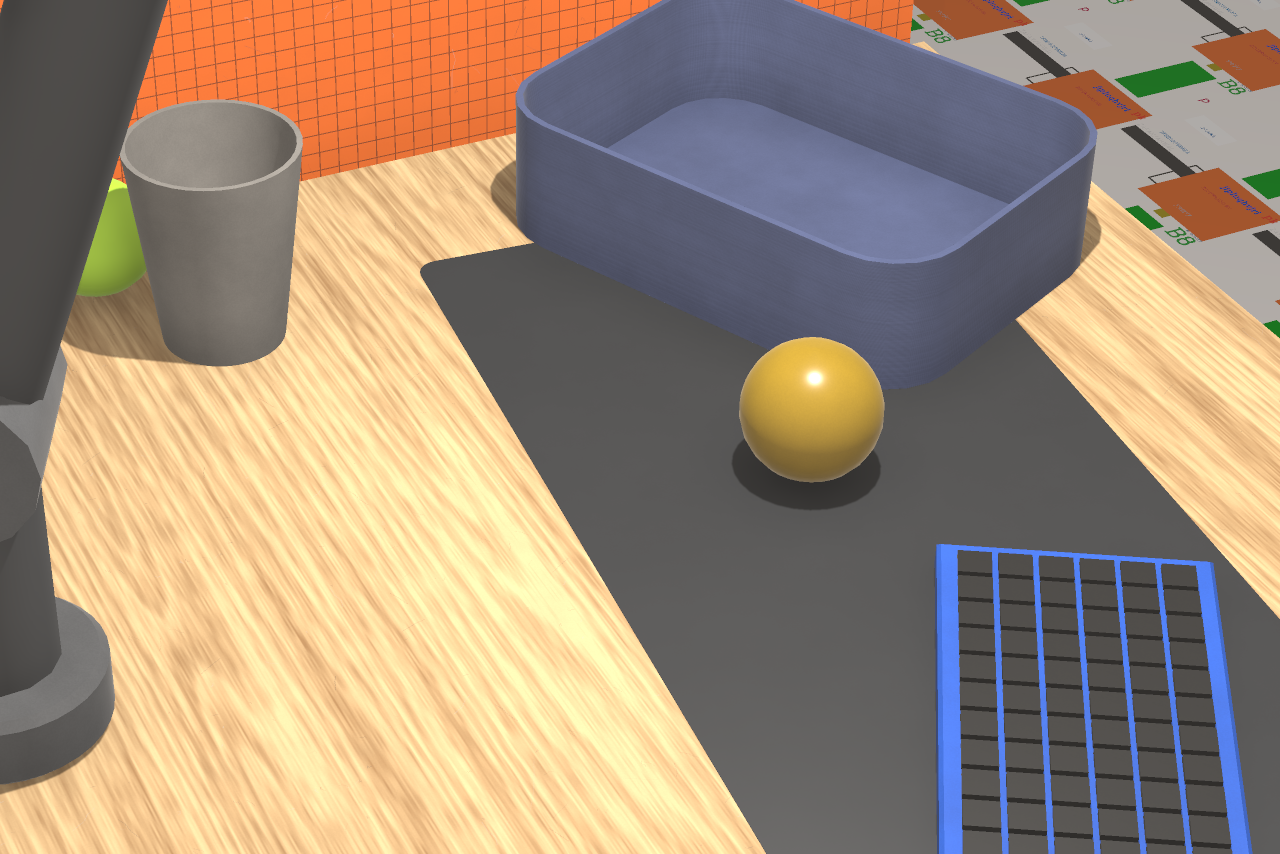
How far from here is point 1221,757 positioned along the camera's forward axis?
124.5cm

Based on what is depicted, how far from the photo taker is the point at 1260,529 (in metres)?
1.401

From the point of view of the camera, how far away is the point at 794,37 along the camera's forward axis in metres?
1.684

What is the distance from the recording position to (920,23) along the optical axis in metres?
3.413

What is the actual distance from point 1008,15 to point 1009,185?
6.076 ft

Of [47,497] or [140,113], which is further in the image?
[140,113]

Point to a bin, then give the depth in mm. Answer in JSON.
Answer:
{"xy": [812, 165], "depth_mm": 1668}

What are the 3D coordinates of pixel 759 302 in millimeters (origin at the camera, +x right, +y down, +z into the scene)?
(62, -65, 1506)

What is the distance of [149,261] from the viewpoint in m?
1.468

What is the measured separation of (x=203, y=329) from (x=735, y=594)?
0.323m

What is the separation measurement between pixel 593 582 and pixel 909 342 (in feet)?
0.756

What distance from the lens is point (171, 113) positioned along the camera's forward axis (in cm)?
148.2

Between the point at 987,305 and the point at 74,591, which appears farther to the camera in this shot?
the point at 987,305

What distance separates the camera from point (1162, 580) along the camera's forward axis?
4.403 feet

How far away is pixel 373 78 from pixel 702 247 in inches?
10.54

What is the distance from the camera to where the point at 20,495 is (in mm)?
1150

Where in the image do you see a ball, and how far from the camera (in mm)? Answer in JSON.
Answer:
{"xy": [811, 409], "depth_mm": 1376}

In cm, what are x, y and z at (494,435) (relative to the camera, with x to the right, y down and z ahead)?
(-7.3, 0.4, 144.9)

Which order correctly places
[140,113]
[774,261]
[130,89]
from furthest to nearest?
1. [140,113]
2. [774,261]
3. [130,89]
